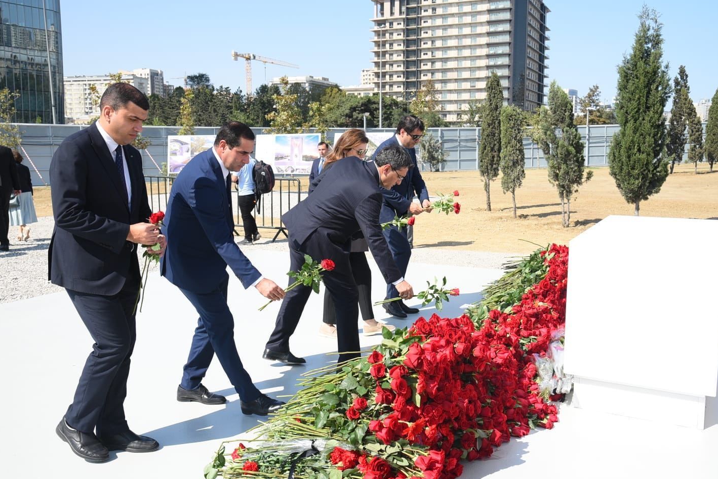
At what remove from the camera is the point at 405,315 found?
6070 millimetres

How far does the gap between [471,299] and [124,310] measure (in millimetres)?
4182

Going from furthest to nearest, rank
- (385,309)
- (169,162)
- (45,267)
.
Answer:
(169,162) → (45,267) → (385,309)

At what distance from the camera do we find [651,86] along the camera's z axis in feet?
43.7

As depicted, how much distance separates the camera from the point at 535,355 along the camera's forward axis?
3.84 m

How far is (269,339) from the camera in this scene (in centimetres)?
491

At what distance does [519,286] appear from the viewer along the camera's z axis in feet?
17.1

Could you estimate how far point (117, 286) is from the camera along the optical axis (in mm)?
3144

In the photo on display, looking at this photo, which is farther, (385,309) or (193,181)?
(385,309)

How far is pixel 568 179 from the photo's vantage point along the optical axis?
47.8 ft

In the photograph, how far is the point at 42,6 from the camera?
51.5m

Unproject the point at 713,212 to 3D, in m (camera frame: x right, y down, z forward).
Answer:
(10.46, -0.81, 17.76)

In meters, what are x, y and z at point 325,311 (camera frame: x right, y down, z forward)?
(-0.31, 0.65, 5.48)

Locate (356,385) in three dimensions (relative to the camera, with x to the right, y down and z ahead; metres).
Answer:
(-0.01, 0.68, 2.81)

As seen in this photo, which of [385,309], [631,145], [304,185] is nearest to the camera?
[385,309]

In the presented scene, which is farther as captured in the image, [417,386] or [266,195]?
[266,195]

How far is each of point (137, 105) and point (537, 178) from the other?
30966 millimetres

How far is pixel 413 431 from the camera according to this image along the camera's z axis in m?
2.61

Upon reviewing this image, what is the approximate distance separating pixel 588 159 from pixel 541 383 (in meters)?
40.0

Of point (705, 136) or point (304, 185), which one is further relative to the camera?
point (705, 136)

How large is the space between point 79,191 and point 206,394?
5.38ft

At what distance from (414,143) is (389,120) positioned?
193 feet

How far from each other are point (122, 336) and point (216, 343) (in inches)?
24.7
